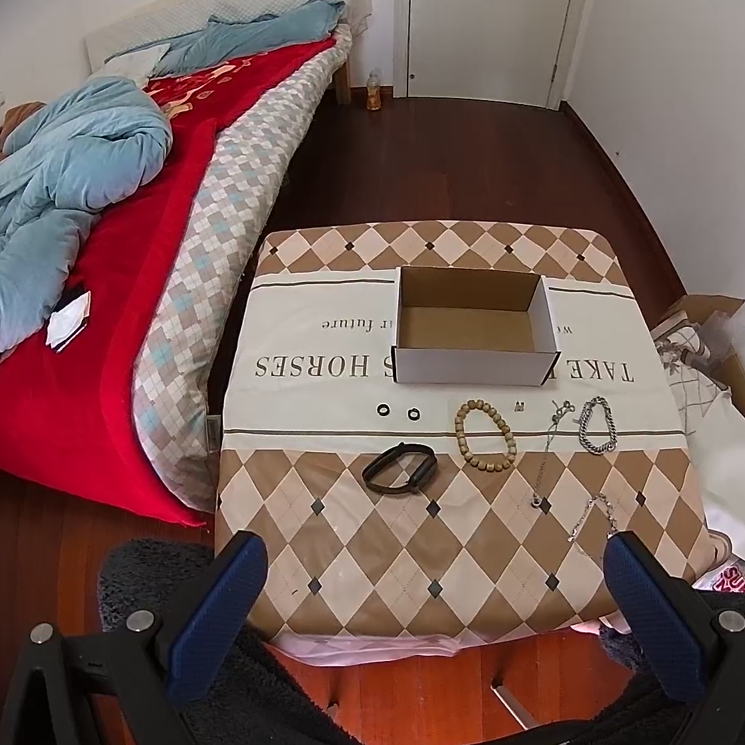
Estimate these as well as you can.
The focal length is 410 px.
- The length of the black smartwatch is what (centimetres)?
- 7.5 centimeters or so.
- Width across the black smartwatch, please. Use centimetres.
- 5.2 centimeters or so.
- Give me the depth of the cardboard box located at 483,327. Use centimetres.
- 51.4 centimeters or so.
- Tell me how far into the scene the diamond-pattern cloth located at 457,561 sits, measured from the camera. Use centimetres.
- Around 39.1 centimeters.
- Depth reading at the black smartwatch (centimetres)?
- The black smartwatch sits about 41.9 centimeters away.
